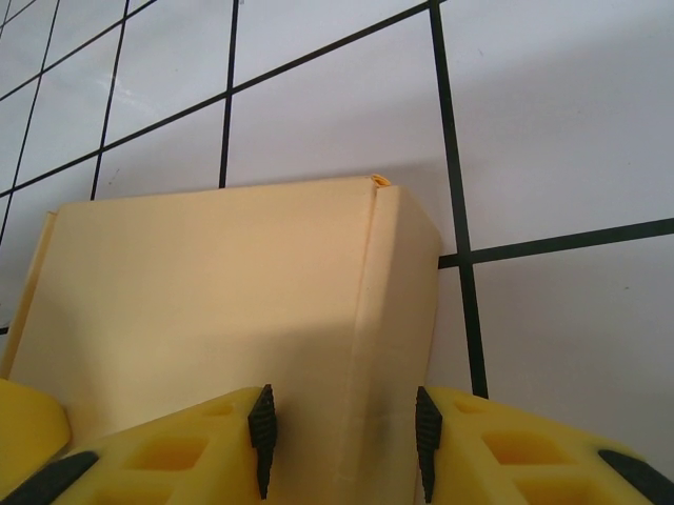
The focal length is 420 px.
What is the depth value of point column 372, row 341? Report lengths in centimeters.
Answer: 9.3 cm
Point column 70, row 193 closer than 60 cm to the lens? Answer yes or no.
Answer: Yes
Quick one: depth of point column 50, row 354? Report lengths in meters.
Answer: 0.147 m
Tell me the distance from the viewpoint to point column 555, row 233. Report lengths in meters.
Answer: 0.112 m
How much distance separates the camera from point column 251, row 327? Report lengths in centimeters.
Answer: 10.8 cm
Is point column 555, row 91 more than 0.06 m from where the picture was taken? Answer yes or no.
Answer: Yes
